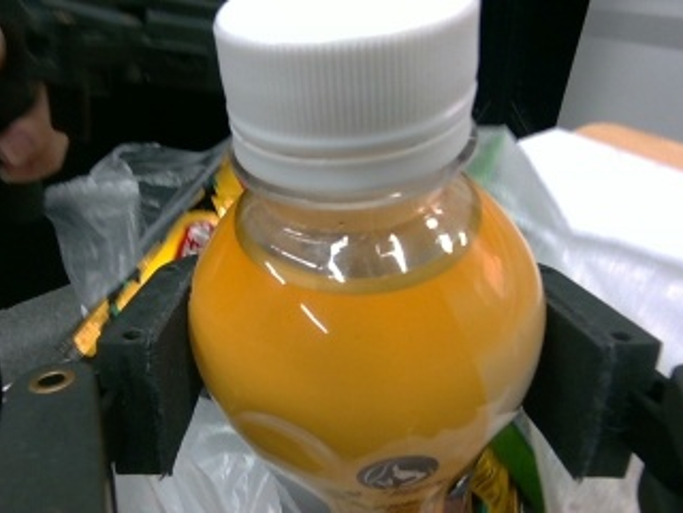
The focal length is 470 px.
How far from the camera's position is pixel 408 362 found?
0.062m

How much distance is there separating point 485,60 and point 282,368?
149.1 centimetres

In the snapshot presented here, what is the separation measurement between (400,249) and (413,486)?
0.037 meters

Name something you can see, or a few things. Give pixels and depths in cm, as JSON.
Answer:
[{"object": "white ribbed cap", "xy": [346, 73], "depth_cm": 5.0}, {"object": "bottle", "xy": [361, 321], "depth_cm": 6.2}]

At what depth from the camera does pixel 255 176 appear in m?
0.061

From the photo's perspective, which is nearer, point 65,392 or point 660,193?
point 65,392

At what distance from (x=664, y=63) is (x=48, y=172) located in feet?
5.166

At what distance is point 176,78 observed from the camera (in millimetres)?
172

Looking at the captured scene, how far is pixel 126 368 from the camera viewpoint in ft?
0.217

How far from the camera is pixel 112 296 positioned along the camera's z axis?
0.191m

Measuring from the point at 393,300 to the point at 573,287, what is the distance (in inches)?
1.73

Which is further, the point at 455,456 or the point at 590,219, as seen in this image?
the point at 590,219

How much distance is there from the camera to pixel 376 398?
0.203 ft

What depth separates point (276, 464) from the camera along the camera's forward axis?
0.074 metres

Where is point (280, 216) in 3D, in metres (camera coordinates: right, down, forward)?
(-0.009, -0.006, 0.066)

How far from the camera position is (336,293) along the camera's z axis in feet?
0.208

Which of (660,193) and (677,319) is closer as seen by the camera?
(677,319)

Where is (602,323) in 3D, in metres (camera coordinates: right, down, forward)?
(0.041, 0.011, 0.075)
